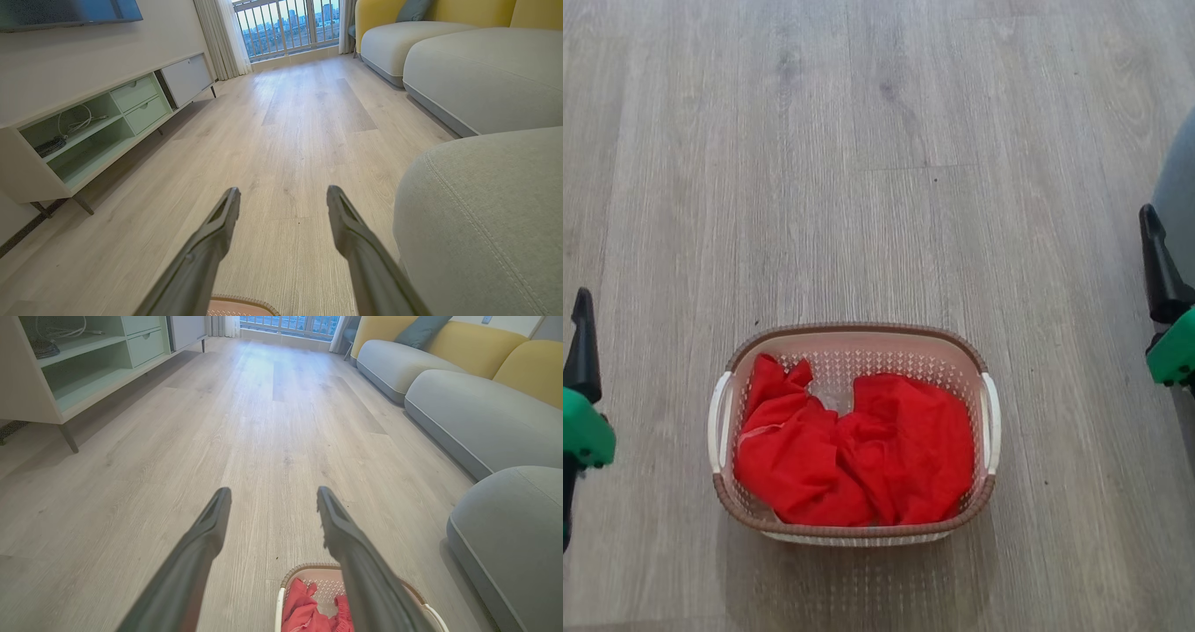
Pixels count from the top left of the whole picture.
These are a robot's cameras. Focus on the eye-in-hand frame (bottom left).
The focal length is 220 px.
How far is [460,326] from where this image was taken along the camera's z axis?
6.235 feet

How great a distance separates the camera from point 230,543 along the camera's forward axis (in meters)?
0.64

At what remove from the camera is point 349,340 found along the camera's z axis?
3.17 m

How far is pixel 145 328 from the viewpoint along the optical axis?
118.0 centimetres

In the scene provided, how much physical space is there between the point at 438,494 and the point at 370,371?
5.746 ft

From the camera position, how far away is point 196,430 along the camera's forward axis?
1.10m

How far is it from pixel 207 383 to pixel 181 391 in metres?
0.27

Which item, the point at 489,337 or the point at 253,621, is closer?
the point at 253,621

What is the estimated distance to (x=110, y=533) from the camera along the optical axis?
619mm

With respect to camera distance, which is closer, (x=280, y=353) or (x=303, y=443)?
(x=303, y=443)

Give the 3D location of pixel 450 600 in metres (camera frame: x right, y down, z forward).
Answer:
(0.485, 0.376, 0.584)

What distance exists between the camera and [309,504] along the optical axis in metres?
0.80

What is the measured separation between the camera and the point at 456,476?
1082 mm

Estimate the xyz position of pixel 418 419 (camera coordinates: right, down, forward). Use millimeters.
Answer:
(993, -349, 1507)

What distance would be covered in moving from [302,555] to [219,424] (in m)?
0.83

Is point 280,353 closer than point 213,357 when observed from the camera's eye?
No

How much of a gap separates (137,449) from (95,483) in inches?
8.70
